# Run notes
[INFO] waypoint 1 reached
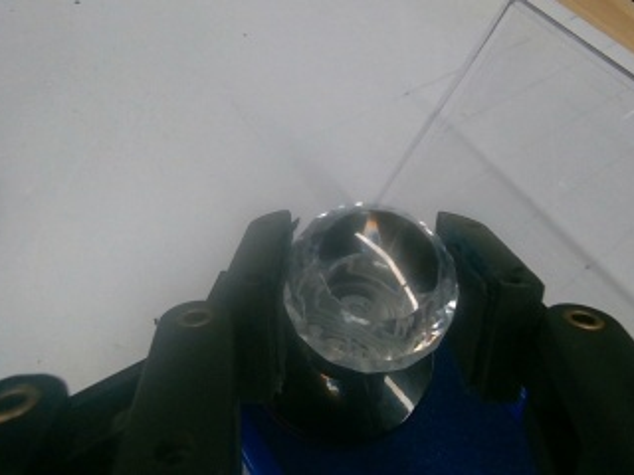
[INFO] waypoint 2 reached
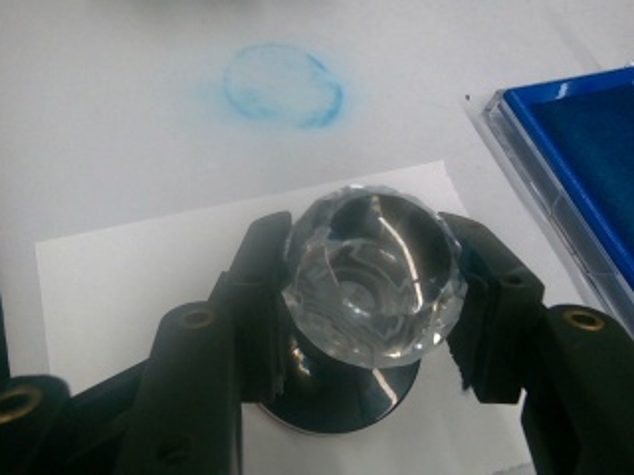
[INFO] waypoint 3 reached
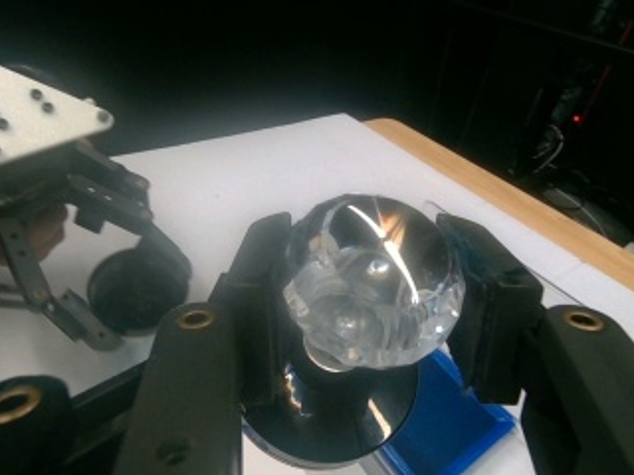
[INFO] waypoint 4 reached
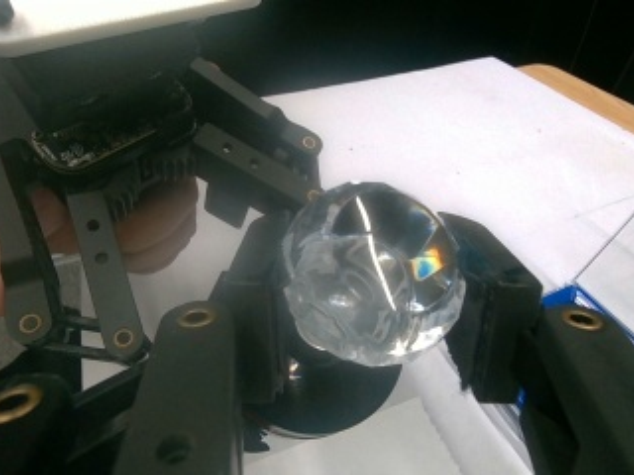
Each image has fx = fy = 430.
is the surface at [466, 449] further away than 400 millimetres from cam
no
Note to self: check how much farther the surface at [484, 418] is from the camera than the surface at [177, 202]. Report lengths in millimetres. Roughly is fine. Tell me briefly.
By about 33 millimetres.
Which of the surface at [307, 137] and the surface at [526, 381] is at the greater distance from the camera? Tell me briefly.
the surface at [307, 137]
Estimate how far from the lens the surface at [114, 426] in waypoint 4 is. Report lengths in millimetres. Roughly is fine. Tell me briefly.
62 millimetres, roughly.
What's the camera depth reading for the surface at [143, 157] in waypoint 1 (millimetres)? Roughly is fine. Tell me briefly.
The surface at [143, 157] in waypoint 1 sits about 190 millimetres away.
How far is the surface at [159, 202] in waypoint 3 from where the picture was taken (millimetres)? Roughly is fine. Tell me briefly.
I'd estimate 437 millimetres.
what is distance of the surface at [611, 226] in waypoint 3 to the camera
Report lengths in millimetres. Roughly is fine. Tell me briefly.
Roughly 1703 millimetres from the viewpoint.
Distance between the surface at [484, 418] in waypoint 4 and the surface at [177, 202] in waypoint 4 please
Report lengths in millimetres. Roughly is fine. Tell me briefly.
Close to 175 millimetres.
